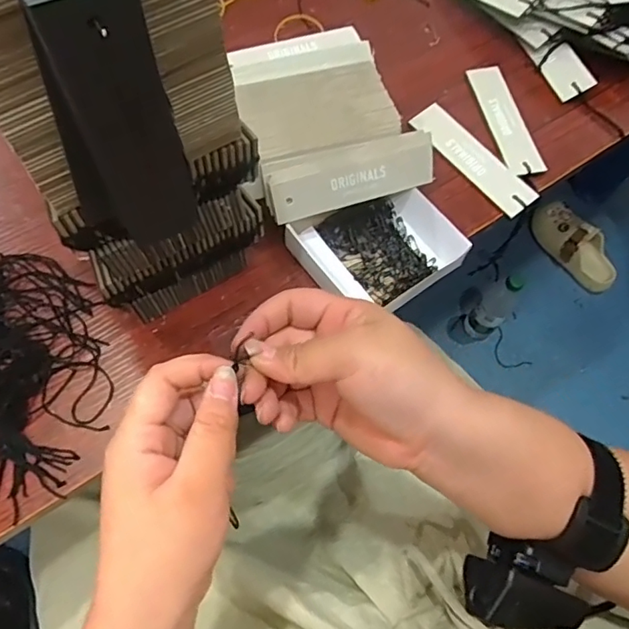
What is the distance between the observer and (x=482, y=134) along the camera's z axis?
0.481m

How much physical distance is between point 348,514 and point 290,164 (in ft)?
1.055

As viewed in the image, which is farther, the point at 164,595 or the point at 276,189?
the point at 276,189

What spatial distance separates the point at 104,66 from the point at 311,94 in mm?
256

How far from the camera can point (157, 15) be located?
0.205 m

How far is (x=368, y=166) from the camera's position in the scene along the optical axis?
1.308 feet

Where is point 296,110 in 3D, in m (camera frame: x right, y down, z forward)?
(-0.014, -0.151, 0.397)

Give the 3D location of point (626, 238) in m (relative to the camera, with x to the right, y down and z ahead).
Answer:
(0.799, -0.194, 1.368)

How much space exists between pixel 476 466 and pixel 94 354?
26.4cm

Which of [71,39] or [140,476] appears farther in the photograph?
[140,476]

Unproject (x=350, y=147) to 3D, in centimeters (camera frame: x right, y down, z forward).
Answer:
(2.7, -12.3, 39.4)

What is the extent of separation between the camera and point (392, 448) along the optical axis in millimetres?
271

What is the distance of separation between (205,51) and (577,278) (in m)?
1.247

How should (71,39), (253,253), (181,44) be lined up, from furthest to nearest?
1. (253,253)
2. (181,44)
3. (71,39)

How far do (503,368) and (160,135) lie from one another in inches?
42.57

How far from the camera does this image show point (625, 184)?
4.645ft

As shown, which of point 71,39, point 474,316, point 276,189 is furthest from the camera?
point 474,316

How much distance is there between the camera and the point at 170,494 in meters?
0.233

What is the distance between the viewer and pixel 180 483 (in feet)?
0.776

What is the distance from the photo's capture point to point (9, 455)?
0.342 m

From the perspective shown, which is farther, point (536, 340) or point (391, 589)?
point (536, 340)

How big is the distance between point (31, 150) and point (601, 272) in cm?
129.9

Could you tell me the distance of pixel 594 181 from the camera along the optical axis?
4.589 ft
